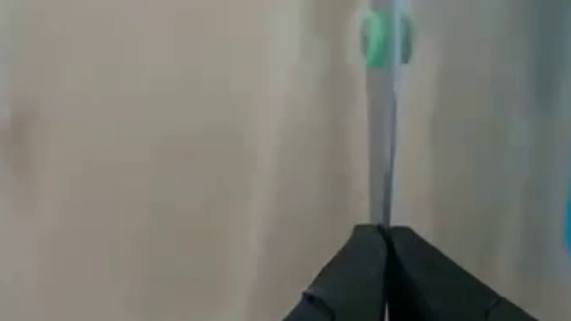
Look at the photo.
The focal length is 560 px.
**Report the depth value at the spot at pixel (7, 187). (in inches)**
4.8

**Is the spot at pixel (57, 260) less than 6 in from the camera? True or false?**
true

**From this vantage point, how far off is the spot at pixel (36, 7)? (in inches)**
4.9

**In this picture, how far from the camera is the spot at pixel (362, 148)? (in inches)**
5.0

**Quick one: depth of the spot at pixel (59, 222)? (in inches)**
4.8

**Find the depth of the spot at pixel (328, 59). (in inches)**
5.0

